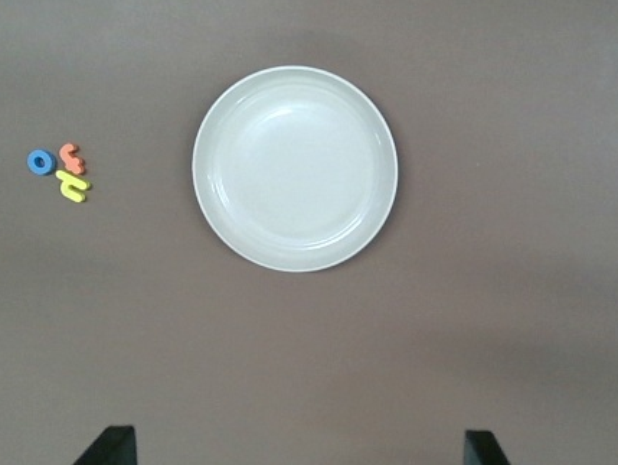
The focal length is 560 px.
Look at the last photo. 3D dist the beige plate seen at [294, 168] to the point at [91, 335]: 0.295 m.
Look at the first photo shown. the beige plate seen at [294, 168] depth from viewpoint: 0.559 m.
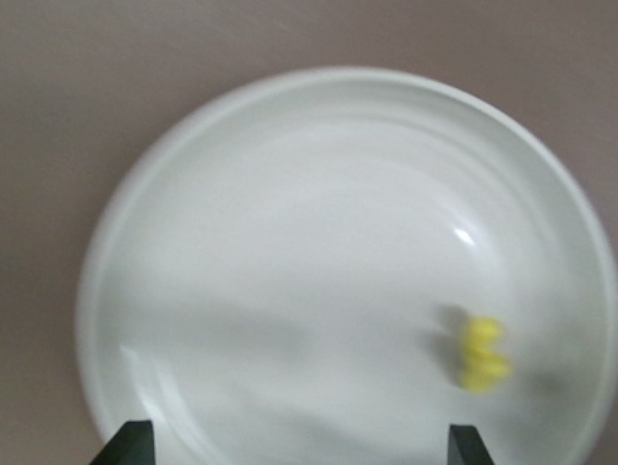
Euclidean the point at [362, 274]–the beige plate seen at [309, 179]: 0.043 m.
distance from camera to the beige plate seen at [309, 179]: 0.216 m.
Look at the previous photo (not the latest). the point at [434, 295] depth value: 0.576 m.
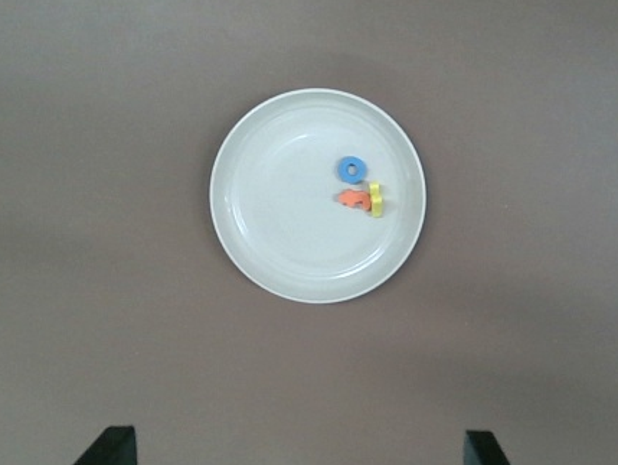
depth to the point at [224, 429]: 0.589 m.
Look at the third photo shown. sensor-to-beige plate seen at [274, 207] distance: 0.537 m.
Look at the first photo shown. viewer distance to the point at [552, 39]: 0.514 m.
